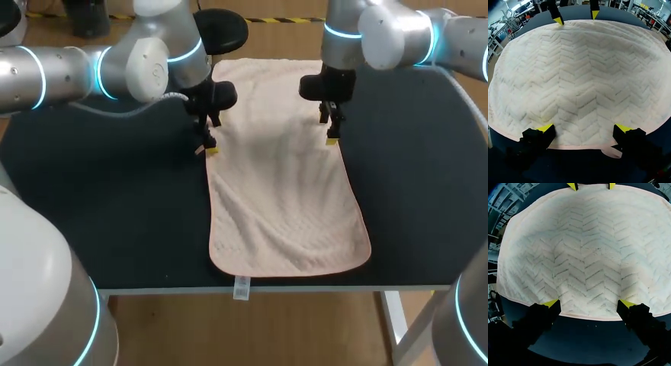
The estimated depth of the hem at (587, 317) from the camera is 4.4 in.
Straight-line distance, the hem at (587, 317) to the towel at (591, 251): 4.0 in.
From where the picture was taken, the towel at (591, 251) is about 4.6 in away.
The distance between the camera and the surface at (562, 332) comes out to 5.0 in.
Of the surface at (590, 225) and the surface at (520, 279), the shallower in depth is the surface at (590, 225).
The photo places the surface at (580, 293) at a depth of 4.6 in.
